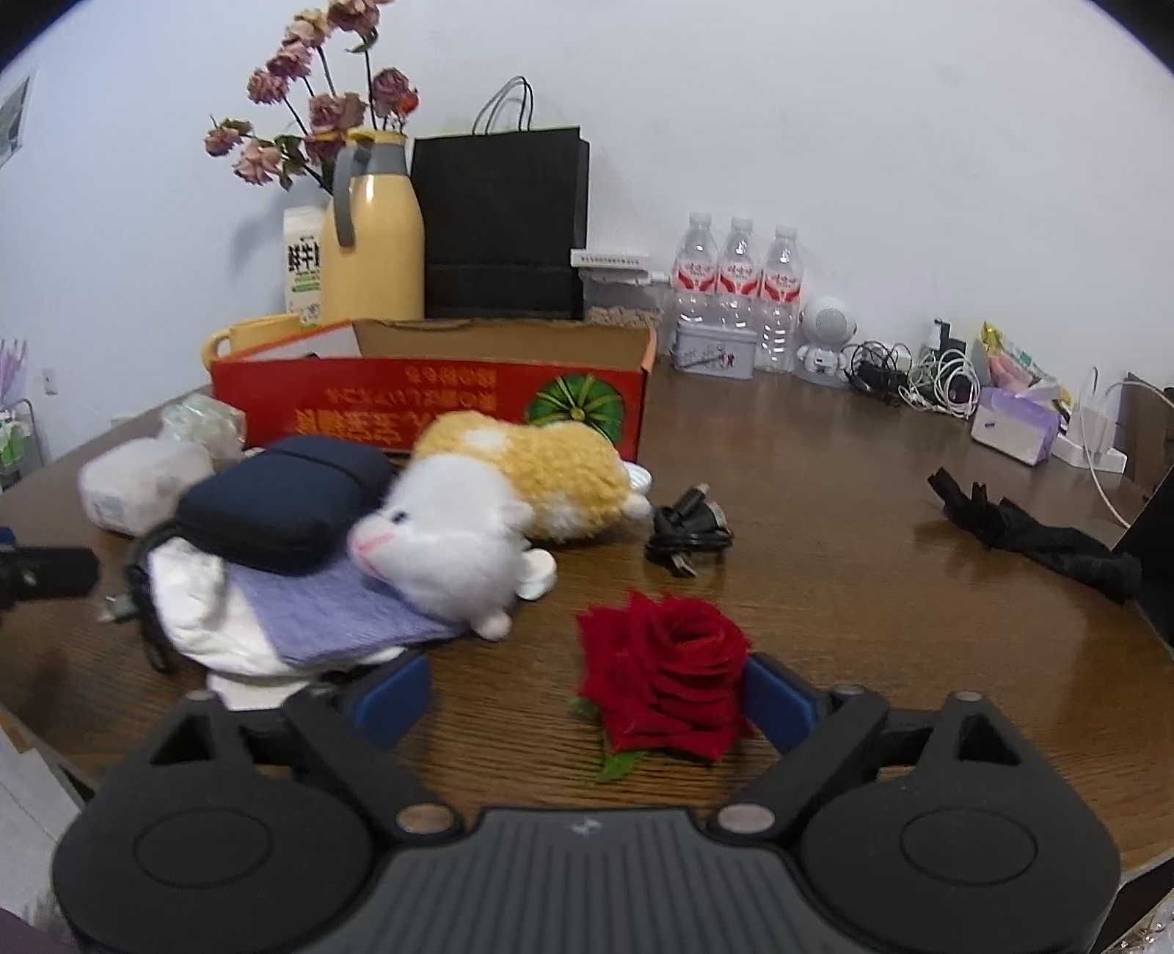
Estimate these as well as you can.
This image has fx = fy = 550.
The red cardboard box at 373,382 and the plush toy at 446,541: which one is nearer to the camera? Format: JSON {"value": "plush toy"}
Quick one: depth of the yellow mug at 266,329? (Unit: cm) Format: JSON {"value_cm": 53.1}
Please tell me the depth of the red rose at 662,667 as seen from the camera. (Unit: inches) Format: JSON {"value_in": 5.8}
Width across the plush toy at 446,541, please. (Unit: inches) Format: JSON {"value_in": 2.3}
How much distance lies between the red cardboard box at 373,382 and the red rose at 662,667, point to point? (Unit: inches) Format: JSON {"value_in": 10.6}
